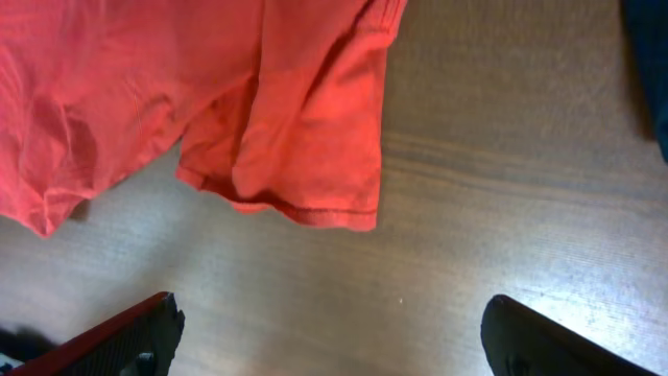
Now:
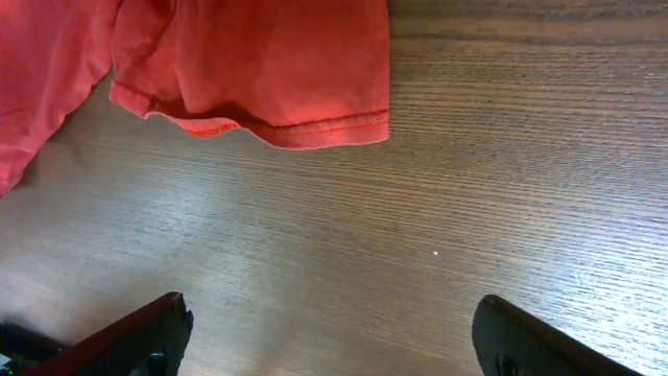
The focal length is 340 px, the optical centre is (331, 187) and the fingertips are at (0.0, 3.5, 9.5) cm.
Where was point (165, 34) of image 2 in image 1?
[223, 138]
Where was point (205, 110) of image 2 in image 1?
[252, 196]
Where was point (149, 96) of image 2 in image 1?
[203, 176]
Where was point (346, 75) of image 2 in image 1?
[351, 185]
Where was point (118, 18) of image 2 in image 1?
[191, 124]
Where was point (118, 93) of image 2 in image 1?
[182, 173]
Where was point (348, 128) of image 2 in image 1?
[349, 218]
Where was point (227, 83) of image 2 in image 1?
[269, 179]
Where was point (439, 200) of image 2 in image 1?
[405, 267]
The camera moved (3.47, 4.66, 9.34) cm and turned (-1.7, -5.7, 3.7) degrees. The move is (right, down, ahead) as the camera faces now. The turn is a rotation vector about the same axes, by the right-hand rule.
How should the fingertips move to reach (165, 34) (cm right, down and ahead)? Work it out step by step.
Same point in image 1: (223, 138)
Lens distortion: small
Without the rotation = (223, 138) rotated by (1.7, 5.7, -3.7) degrees = (256, 135)
Disparity in y = 135 - 34 = 101 px
Pixels from centre = 135 - 187 = -52 px
Depth = (focal length * move down - pixels from centre * move ahead) / disparity = (340 * 4.66 - (-52) * 9.34) / 101 = (1584.4 - (-485.68)) / 101 = 2070.08 / 101 = 20.5 cm
Right of the camera = (x - centre x) * depth / focal length = (165 - 331) * 20.5 / 340 = -10.0 cm
Down from the camera = (y - centre y) * depth / focal length = (34 - 187) * 20.5 / 340 = -9.2 cm
Offset = (right, down, depth) - fingertips = (-10.0, -9.2, 20.5) - (0.0, 3.5, 9.5) = (-10.0, -12.7, 11.0) cm
If I closed now, would that point be between the fingertips? no
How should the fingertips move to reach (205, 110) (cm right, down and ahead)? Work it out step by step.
Same point in image 1: (252, 196)
Lens distortion: small
Without the rotation = (252, 196) rotated by (1.7, 5.7, -3.7) degrees = (287, 190)
Disparity in x = 287 - 205 = 82 px
Pixels from centre = 287 - 331 = -44 px
Depth = (focal length * move right - pixels from centre * move ahead) / disparity = (340 * 3.47 - (-44) * 9.34) / 82 = (1179.8 - (-410.96)) / 82 = 1590.76 / 82 = 19.4 cm
Right of the camera = (x - centre x) * depth / focal length = (205 - 331) * 19.4 / 340 = -7.2 cm
Down from the camera = (y - centre y) * depth / focal length = (110 - 187) * 19.4 / 340 = -4.4 cm
Offset = (right, down, depth) - fingertips = (-7.2, -4.4, 19.4) - (0.0, 3.5, 9.5) = (-7.2, -7.9, 9.9) cm
If I closed now, would that point be between the fingertips? no
